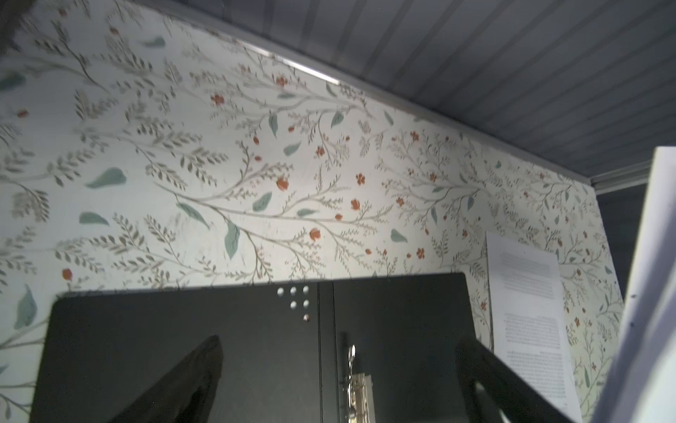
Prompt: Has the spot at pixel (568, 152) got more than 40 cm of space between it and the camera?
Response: Yes

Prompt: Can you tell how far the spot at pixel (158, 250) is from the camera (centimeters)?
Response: The camera is 24.1 cm from the spot at pixel (158, 250).

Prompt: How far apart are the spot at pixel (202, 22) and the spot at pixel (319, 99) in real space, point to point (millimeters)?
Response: Estimated: 180 mm.

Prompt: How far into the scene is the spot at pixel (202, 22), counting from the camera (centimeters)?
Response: 32.1 cm from the camera.

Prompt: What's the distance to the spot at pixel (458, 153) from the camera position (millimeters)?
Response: Somewhere near 459 mm.

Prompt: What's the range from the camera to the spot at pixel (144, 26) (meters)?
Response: It's about 0.287 m away.

